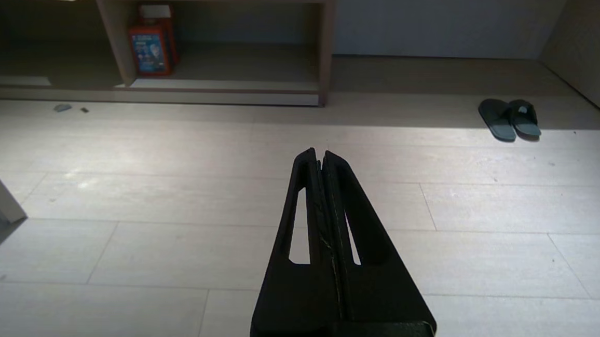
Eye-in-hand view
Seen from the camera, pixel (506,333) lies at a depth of 0.74 m.
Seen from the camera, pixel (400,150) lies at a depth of 1.21 m.
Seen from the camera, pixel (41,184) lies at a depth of 1.04 m.
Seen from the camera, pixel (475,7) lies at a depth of 1.64 m.
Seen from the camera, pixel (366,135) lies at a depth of 1.28 m.
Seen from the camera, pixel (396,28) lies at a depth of 1.71 m.
